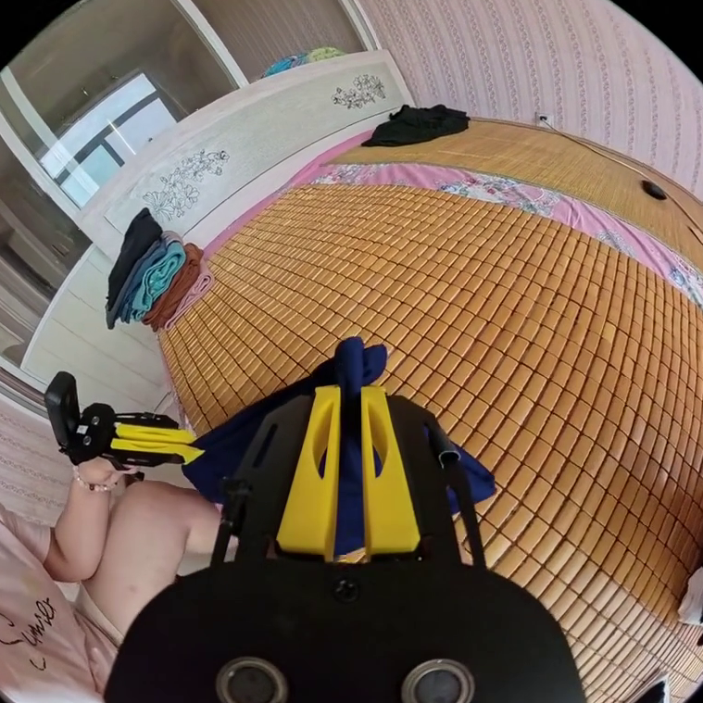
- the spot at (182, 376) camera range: 24.9 inches
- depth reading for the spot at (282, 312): 24.0 inches
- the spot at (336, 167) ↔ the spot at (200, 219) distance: 28.1 inches
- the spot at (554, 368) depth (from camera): 13.2 inches
